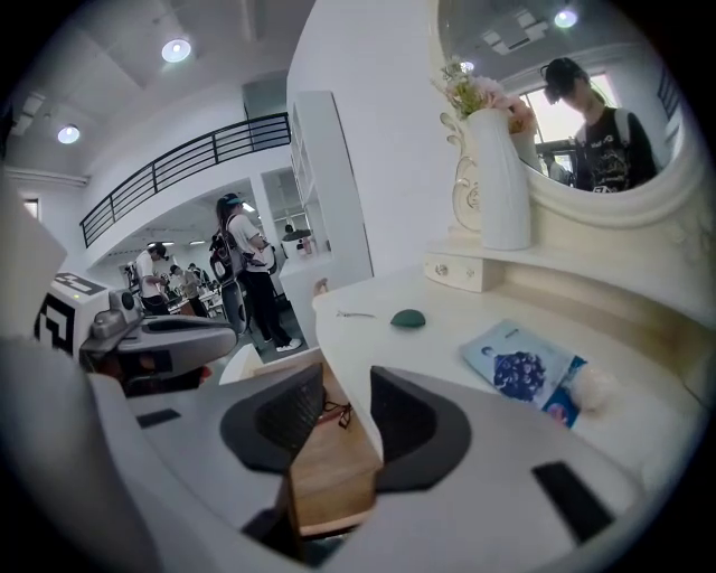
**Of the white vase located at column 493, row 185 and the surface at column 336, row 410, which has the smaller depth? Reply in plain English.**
Of the white vase located at column 493, row 185 and the surface at column 336, row 410, nearest the camera position is the white vase located at column 493, row 185.

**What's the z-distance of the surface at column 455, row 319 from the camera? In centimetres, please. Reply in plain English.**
The depth at the surface at column 455, row 319 is 24.2 cm.

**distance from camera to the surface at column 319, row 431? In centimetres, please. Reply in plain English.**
The surface at column 319, row 431 lies at roughly 24.3 cm from the camera.

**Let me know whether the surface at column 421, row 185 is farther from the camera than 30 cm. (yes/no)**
yes

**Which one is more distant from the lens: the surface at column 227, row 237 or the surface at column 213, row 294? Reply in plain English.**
Of the surface at column 227, row 237 and the surface at column 213, row 294, the more remote from the camera is the surface at column 213, row 294.

